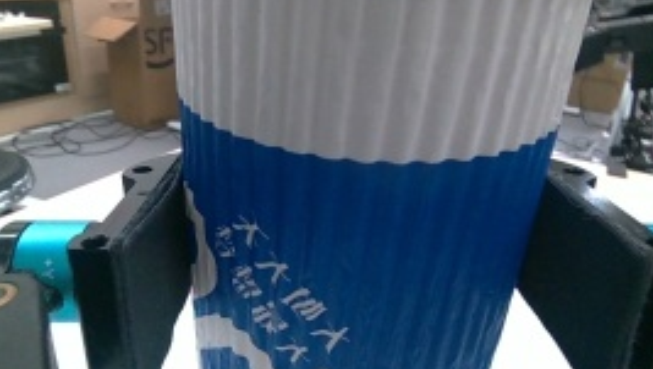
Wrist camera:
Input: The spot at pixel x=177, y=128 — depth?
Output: 256.1 cm
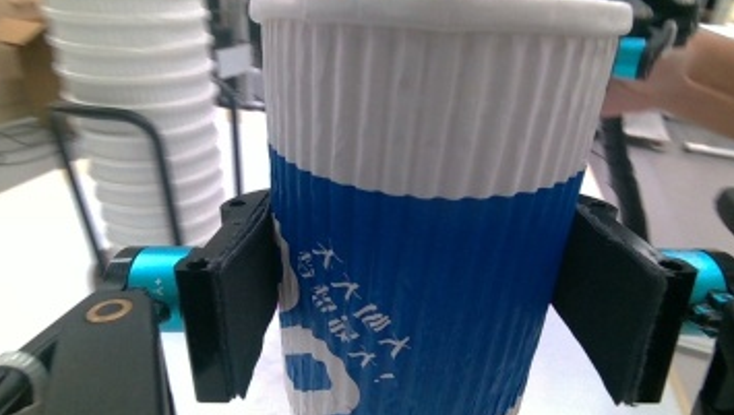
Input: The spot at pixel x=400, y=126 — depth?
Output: 6.2 cm
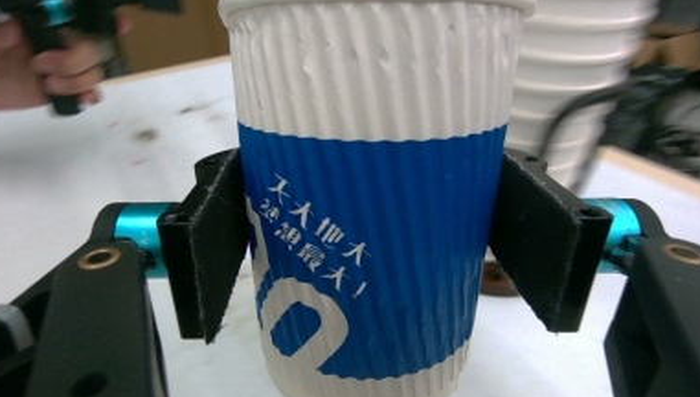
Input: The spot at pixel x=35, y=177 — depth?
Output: 34.1 cm
